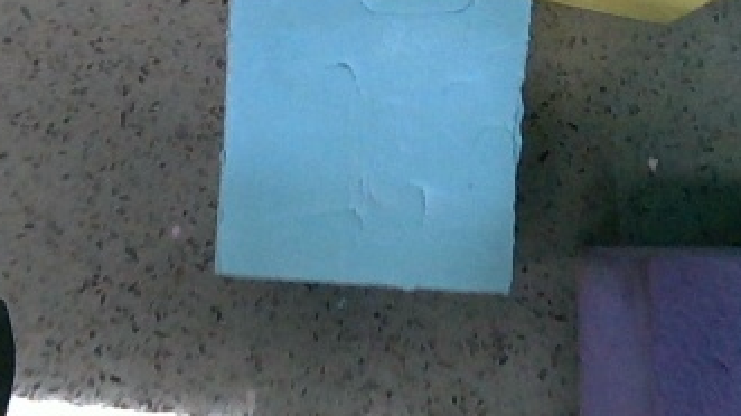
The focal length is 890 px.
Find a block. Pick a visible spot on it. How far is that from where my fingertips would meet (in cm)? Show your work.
Where the fingertips would meet: pixel (359, 325), depth ≈ 10.0 cm
Block: pixel (374, 86), depth ≈ 16.3 cm
Ahead = object depth − fingertip depth = 16.3 − 10.0 = 6.3 cm
Right of the fingertips ≈ 0.8 cm
Down from the fingertips ≈ -3.0 cm
Total distance = √(ahead² + right² + down²) = √(6.3² + 0.8² + (-3.0)²) = 7.0 cm
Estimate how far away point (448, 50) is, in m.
0.163
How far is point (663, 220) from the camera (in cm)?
21.5
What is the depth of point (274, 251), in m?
0.162
